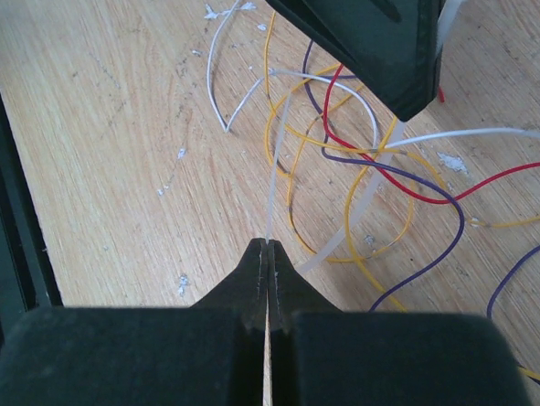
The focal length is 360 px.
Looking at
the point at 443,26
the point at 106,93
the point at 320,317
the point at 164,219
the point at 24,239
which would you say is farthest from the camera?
the point at 106,93

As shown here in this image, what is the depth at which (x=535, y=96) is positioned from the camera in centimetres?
19.4

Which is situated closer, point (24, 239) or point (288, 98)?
point (288, 98)

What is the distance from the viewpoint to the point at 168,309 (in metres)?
0.034

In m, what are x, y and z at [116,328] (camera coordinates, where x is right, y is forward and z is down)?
(-0.014, 0.033, 0.012)

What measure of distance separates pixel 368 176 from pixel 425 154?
1.32 inches

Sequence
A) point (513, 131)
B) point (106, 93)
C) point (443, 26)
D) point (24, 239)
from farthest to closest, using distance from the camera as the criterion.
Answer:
point (106, 93) > point (24, 239) > point (513, 131) > point (443, 26)

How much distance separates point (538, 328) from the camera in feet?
0.537

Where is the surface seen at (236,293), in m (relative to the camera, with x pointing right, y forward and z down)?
(-0.008, 0.088, 0.022)

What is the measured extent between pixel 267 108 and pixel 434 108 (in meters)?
0.102

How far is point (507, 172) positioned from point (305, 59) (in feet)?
0.454

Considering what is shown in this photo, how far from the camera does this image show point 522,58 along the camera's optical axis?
0.202 meters

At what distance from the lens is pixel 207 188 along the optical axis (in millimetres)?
229

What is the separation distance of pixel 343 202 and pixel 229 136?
86mm

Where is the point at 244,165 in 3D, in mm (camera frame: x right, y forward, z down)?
(-16, 226, -23)

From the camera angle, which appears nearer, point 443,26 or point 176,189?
point 443,26

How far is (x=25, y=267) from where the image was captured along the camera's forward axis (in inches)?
9.71

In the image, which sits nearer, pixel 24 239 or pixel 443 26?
pixel 443 26

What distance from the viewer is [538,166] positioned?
0.183 meters

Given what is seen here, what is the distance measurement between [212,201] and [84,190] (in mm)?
98

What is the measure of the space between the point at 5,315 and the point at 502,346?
0.957ft

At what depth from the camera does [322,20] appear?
129 millimetres

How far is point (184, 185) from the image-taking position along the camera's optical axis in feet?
0.767
